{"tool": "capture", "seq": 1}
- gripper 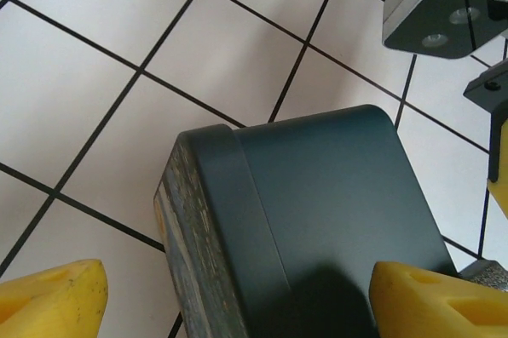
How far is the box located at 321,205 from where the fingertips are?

Around 3.2 cm

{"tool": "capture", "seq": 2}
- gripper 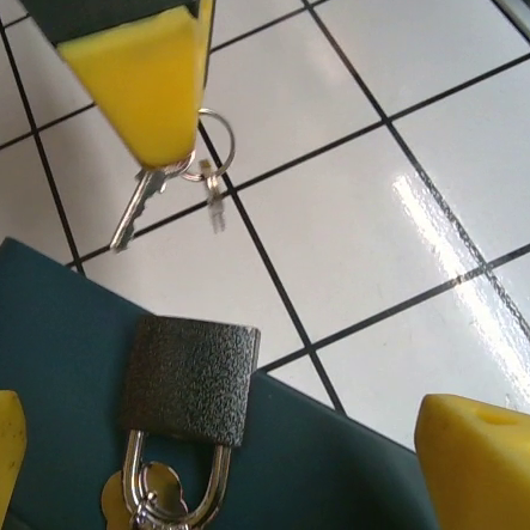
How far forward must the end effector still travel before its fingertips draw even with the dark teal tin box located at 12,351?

Around 3.7 cm

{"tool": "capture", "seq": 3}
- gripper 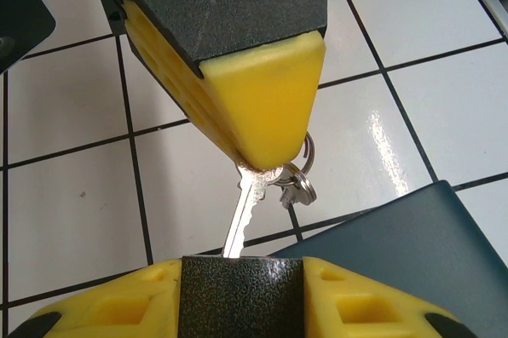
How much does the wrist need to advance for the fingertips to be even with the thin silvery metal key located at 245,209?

Around 1.3 cm

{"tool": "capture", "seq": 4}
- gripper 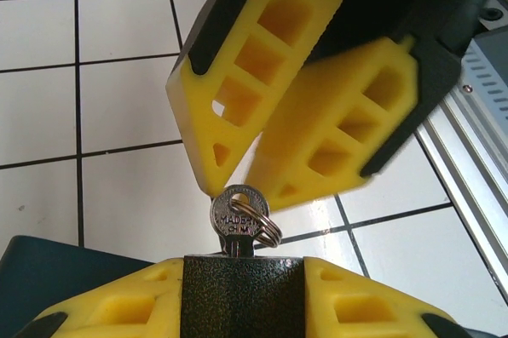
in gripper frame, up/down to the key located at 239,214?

Up 1.5 cm

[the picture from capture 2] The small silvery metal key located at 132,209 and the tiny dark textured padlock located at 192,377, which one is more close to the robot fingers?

The tiny dark textured padlock

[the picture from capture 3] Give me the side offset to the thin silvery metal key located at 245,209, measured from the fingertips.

Right 0.2 cm

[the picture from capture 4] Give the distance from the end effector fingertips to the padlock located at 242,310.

Around 1.4 cm

